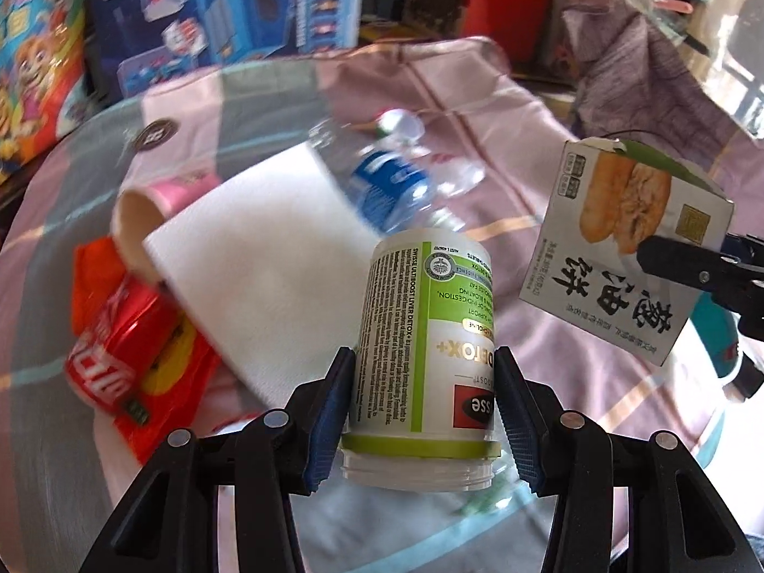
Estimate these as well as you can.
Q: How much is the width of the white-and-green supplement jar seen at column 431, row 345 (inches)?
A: Approximately 1.7 in.
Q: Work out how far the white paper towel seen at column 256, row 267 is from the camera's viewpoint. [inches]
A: Roughly 7.2 in.
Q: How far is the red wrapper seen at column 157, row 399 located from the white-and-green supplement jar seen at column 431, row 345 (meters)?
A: Estimated: 0.198 m.
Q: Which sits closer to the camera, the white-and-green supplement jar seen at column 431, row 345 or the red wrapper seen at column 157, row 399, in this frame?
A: It's the white-and-green supplement jar.
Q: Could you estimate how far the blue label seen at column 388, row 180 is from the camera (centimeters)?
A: Estimated at 24.1 cm.
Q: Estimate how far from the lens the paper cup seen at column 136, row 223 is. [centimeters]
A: Depth: 17.9 cm.
